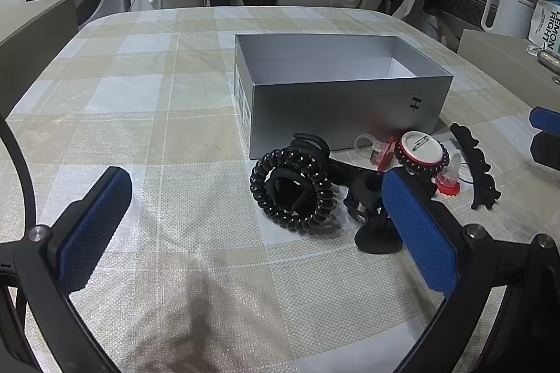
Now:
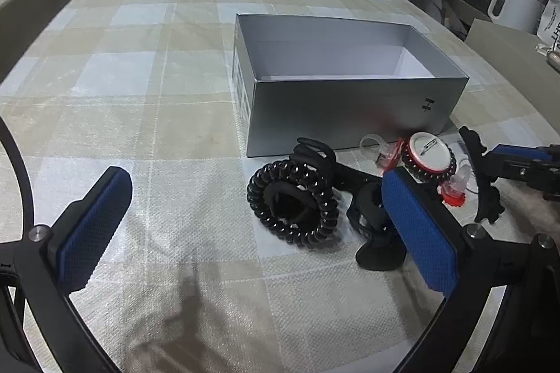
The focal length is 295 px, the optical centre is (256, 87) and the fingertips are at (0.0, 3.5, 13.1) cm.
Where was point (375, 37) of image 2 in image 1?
[364, 49]
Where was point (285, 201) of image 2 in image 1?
[285, 190]
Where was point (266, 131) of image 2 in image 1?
[265, 133]
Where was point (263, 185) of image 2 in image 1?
[263, 173]
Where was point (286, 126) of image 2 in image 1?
[284, 125]
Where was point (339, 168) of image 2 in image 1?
[335, 164]
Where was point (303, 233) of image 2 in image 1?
[303, 219]
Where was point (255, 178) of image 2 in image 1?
[256, 168]
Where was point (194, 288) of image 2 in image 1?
[203, 274]
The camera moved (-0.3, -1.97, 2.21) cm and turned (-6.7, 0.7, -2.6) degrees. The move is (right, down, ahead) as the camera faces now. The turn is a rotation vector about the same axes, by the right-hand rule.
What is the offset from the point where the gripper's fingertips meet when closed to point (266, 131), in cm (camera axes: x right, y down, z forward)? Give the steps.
Match in image 1: (265, 133)
Lens distortion: small
Corrected for the turn = (265, 133) rotated by (6.7, -0.7, 2.6) degrees = (260, 98)
Parallax in y = 98 − 131 = -33 px
Pixels from centre = 98 − 87 = 11 px
Depth = (focal length × move down − pixels from centre × move ahead) ÷ parallax = (295 × (-1.97) − 11 × 2.21) ÷ (-33) = (-581.15 − 24.31) ÷ (-33) = -605.46 ÷ (-33) = 18.3 cm
Right of the camera = (x − centre x) × depth ÷ focal length = (266 − 256) × 18.3 ÷ 295 = 0.6 cm
Down from the camera = (y − centre y) × depth ÷ focal length = (131 − 87) × 18.3 ÷ 295 = 2.7 cm
Offset = (right, down, depth) − fingertips = (0.6, 2.7, 18.3) − (0.0, 3.5, 13.1) = (0.6, -0.8, 5.2) cm
Is that point where the fingertips would close? no
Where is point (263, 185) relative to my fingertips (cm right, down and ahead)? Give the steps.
Match in image 1: (263, 173)
Lens distortion: small
Corrected for the turn = (263, 173) rotated by (6.7, -0.7, 2.6) degrees = (256, 137)
Parallax in y = 137 − 185 = -48 px
Pixels from centre = 137 − 87 = 50 px
Depth = (focal length × move down − pixels from centre × move ahead) ÷ parallax = (295 × (-1.97) − 50 × 2.21) ÷ (-48) = (-581.15 − 110.5) ÷ (-48) = -691.65 ÷ (-48) = 14.4 cm
Right of the camera ≈ 0.4 cm
Down from the camera ≈ 5.0 cm
Offset = (right, down, depth) − fingertips = (0.4, 5.0, 14.4) − (0.0, 3.5, 13.1) = (0.4, 1.5, 1.3) cm
Is that point where the fingertips would close? maybe
